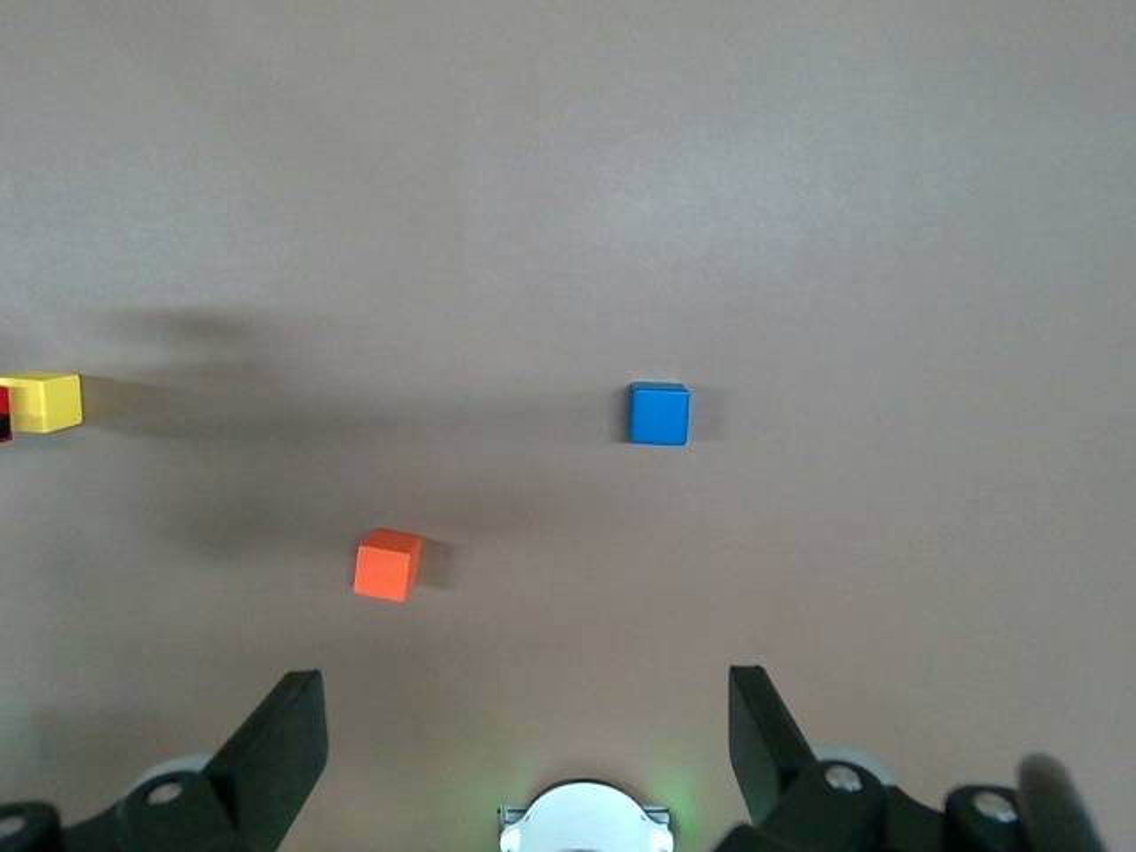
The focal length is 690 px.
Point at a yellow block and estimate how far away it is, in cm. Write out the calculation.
Pixel: (45, 398)
Edges: (39, 371), (44, 431)
Span in pixels = √((44 − 39)² + (431 − 371)²) = 60 px
Real span ≈ 5.7 cm
Depth = focal length × real span / span in pixels = 690 × 5.7 / 60 = 65.5 cm
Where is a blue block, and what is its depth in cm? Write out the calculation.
Pixel: (661, 407)
Edges: (660, 384), (660, 444)
Span in pixels = 444 − 384 = 60 px
Real span ≈ 5.3 cm
Depth = focal length × real span / span in pixels = 690 × 5.3 / 60 = 61.0 cm
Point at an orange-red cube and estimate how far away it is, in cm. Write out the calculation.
Pixel: (384, 567)
Edges: (381, 596), (393, 532)
Span in pixels = √((393 − 381)² + (596 − 532)²) = 65 px
Real span ≈ 6.2 cm
Depth = focal length × real span / span in pixels = 690 × 6.2 / 65 = 65.8 cm
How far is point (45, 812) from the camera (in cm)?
9.6
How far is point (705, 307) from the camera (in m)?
0.633
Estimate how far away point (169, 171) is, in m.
0.628
